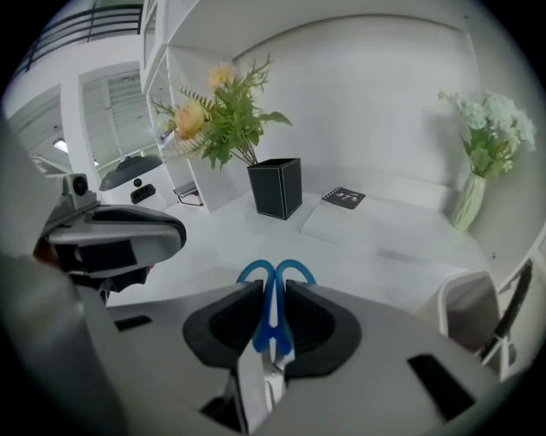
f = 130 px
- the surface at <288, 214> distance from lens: 294 mm
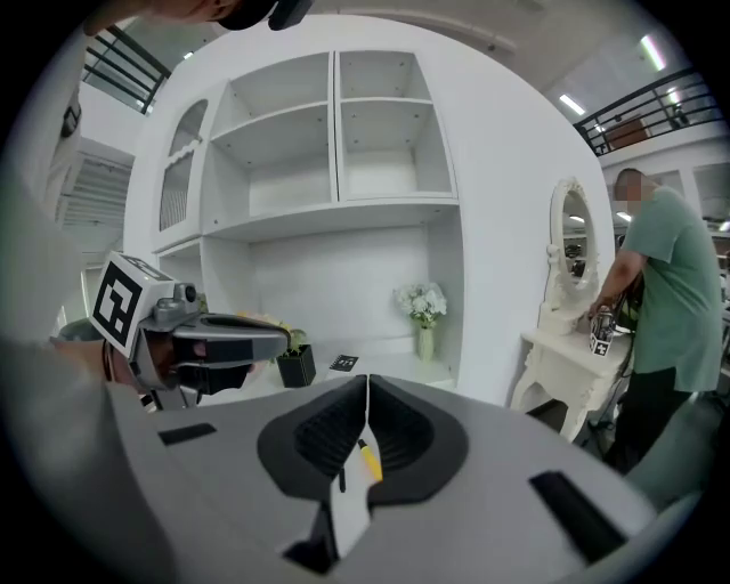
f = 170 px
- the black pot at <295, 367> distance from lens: 486 mm
